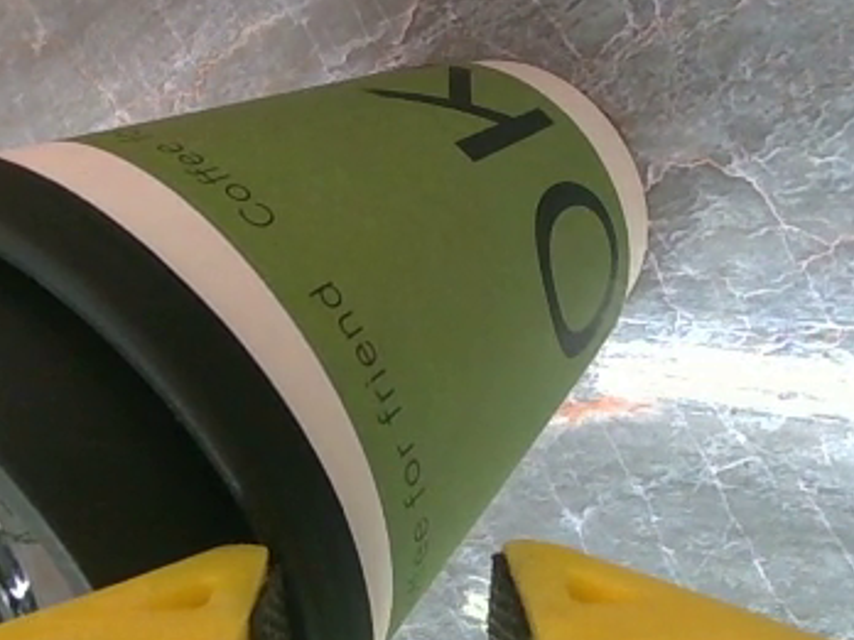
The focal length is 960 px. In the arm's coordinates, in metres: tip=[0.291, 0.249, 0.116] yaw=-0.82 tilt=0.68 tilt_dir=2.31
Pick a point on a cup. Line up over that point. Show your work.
Cup: pixel (433, 256)
Spot straight below the gripper: (765, 227)
Offset right in the image ≈ -0.020 m
Offset up in the image ≈ 0.017 m, ignoring height (the point only appears below the landing spot because of the viewpoint)
Image right, in the arm's axes = (cos(yaw), sin(yaw)) = (cos(-0.82), sin(-0.82)) = (0.682, -0.731)
Image up, in the arm's axes = (-sin(yaw), cos(yaw)) = (0.731, 0.682)
Move = offset right × image right + offset up × image up = -0.020 × (0.682, -0.731) + 0.017 × (0.731, 0.682) = (-0.001, 0.026) m
New position = tip + move = (0.291, 0.249) + (-0.001, 0.026) = (0.290, 0.275) m
Length of the move = √((-0.001)² + 0.026²) = 0.026 m
Lined up before the move (within 0.02 m)? 0.026 ≥ 0.02, so no
